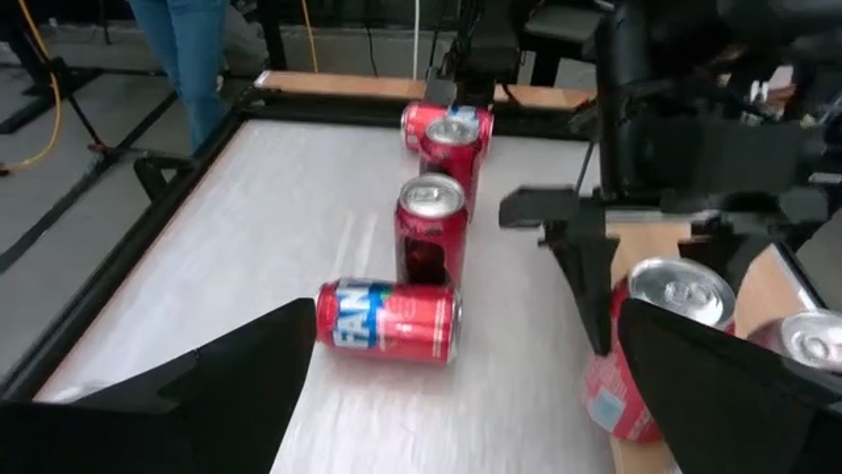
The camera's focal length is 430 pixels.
forward end effector travel left to the red Fanta can: 20.5 cm
jaw alignment to the red Fanta can: 4.0 cm left, 12.2 cm down
